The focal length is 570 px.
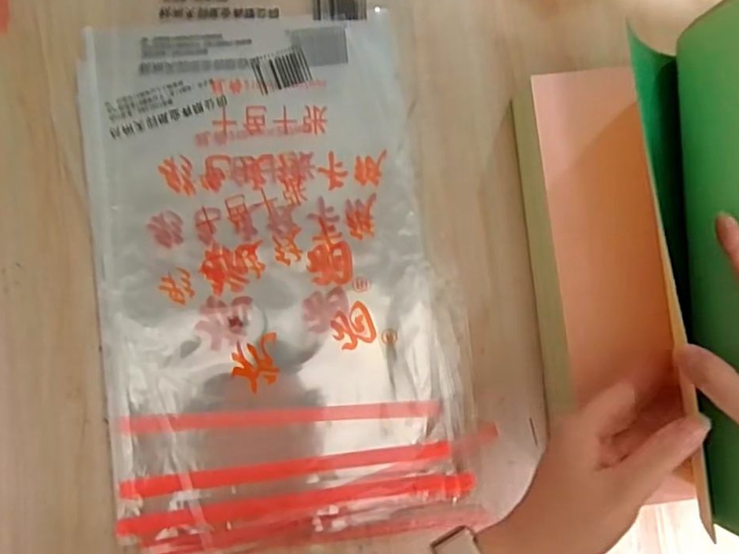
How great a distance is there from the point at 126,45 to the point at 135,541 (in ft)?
1.158

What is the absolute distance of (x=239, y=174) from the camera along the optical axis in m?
0.418

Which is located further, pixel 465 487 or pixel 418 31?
pixel 418 31

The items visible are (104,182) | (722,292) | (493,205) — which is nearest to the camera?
(722,292)

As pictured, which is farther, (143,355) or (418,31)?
(418,31)

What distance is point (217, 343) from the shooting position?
1.304 ft

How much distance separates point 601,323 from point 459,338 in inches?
3.71

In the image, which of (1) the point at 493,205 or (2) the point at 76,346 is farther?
(1) the point at 493,205

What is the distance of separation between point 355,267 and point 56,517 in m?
0.271

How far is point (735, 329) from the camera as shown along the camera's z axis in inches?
13.72

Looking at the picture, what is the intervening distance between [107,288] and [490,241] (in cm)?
28.0

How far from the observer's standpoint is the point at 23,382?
379 millimetres

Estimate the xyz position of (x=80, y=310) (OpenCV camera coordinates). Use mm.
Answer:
(-204, 23, 388)

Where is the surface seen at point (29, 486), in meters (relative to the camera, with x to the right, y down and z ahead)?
(-0.236, 0.145, 0.370)

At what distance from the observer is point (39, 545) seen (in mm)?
362

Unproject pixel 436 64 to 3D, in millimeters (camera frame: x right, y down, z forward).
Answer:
(49, -160, 453)

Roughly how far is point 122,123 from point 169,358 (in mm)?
172

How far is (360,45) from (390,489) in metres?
0.326

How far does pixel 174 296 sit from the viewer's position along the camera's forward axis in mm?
396

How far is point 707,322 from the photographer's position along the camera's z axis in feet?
1.206

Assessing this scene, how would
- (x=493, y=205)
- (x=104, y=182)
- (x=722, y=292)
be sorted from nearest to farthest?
(x=722, y=292)
(x=104, y=182)
(x=493, y=205)

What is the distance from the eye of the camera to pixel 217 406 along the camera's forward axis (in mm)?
388

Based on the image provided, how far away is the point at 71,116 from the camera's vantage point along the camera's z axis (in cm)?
40.6
